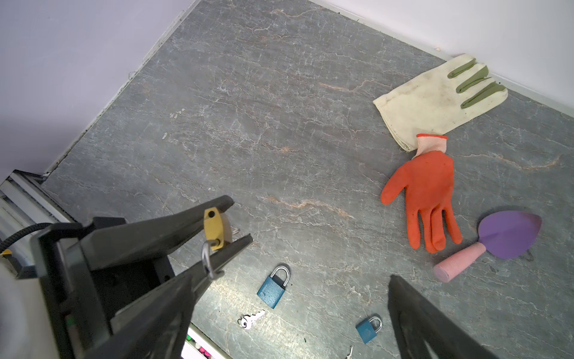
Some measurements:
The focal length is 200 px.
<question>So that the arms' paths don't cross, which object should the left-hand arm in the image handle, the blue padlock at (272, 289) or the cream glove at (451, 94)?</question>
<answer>The blue padlock.</answer>
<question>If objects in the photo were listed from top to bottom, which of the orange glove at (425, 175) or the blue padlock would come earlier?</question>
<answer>The orange glove.</answer>
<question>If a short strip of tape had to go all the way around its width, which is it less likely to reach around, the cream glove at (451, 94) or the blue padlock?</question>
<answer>The cream glove.</answer>
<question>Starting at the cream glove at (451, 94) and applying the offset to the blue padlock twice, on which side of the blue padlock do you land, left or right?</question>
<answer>Left.</answer>
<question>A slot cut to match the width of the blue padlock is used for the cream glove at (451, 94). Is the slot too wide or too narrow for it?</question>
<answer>Too narrow.</answer>
